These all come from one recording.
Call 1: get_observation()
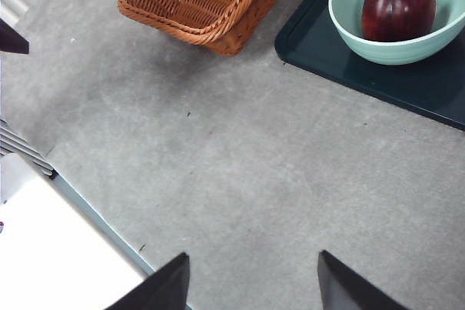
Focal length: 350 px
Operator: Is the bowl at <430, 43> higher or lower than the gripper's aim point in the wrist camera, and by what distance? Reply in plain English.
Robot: Jog 2.9 inches up.
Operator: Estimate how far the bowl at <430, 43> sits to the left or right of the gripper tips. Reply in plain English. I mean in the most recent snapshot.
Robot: 5.5 inches to the right, more or less.
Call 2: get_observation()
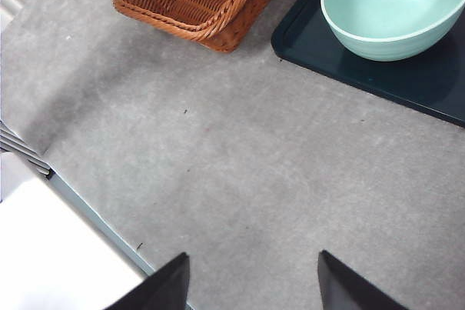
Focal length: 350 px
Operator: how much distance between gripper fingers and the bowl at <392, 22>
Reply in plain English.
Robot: That's about 12.3 inches.
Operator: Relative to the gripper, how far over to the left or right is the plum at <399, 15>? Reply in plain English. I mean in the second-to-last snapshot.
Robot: Should be 4.8 inches to the right.
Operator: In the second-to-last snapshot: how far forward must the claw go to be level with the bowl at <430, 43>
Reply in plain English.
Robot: 7.4 inches or so.
